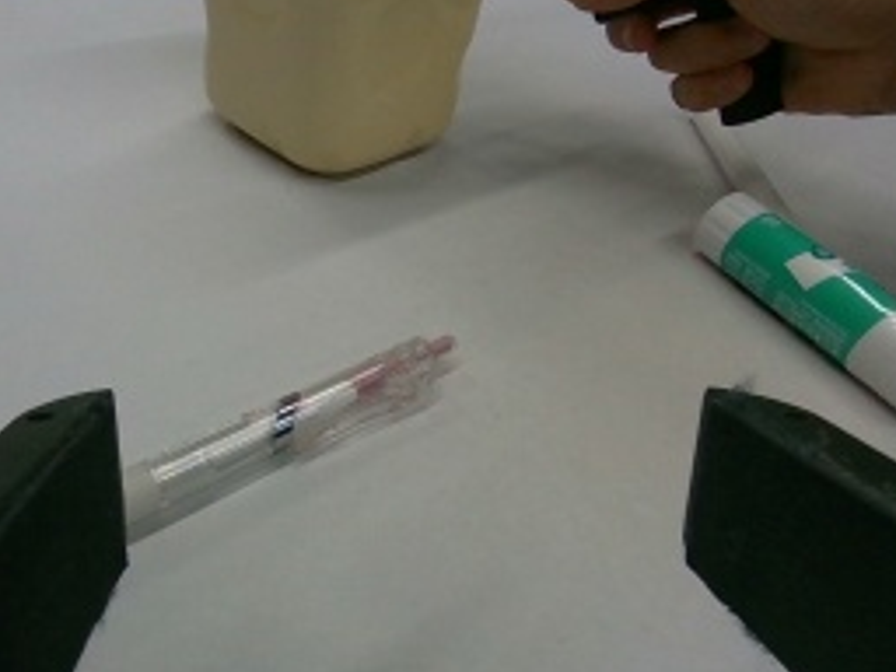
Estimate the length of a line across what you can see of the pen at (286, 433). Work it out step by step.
Actual size: about 1.5 cm
Opposite edges: (275, 408), (299, 459)
Size in the image = sqrt((299 - 275)^2 + (459 - 408)^2) = 56 px
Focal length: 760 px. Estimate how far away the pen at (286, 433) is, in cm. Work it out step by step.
Distance = focal length * actual size / size in the image = 760 * 1.5 / 56 = 20.4 cm
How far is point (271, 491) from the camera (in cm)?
17.9
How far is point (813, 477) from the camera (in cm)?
7.6
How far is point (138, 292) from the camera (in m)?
0.23
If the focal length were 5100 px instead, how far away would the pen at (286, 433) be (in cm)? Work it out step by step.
Distance = focal length * actual size / size in the image = 5100 * 1.5 / 56 = 136.6 cm
